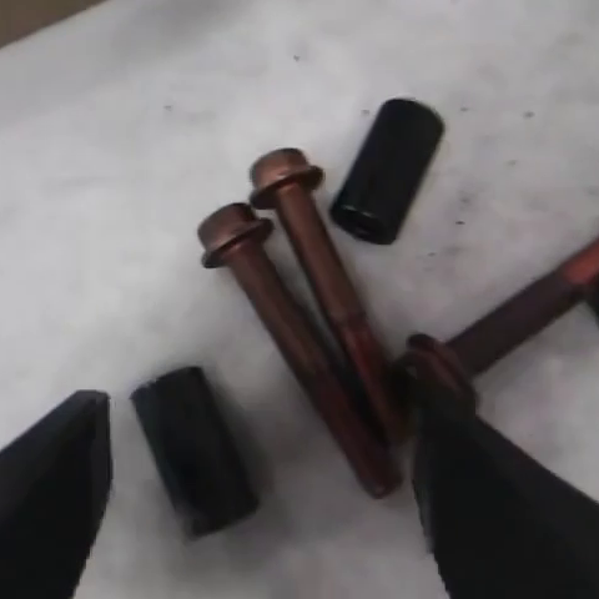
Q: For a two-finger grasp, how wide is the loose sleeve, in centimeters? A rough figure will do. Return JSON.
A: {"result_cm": 2}
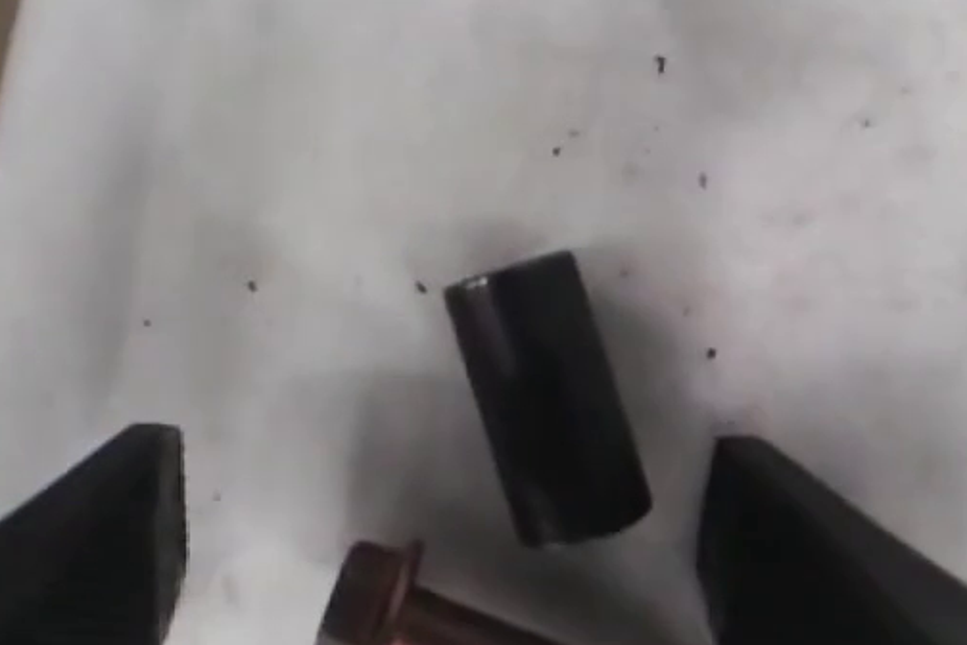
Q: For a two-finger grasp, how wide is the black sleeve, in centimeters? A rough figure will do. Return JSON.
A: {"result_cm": 2}
